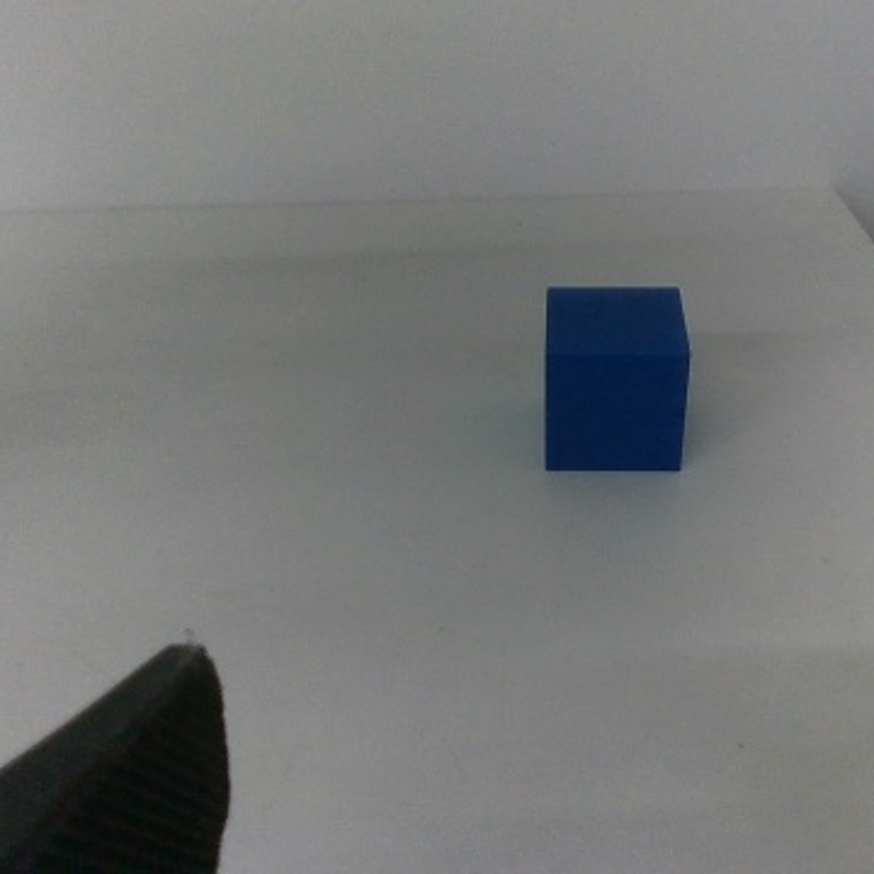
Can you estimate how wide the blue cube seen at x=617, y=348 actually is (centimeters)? 4.7
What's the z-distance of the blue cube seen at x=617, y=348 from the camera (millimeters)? 367
